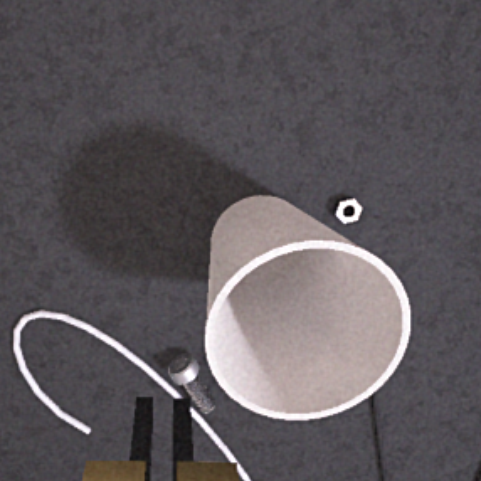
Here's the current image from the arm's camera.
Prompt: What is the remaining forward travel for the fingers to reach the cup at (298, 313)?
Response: 0.093m

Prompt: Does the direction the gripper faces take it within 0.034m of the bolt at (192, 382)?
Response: no

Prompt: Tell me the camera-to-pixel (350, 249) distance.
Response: 0.173m

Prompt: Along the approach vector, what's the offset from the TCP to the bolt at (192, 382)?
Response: 0.113m

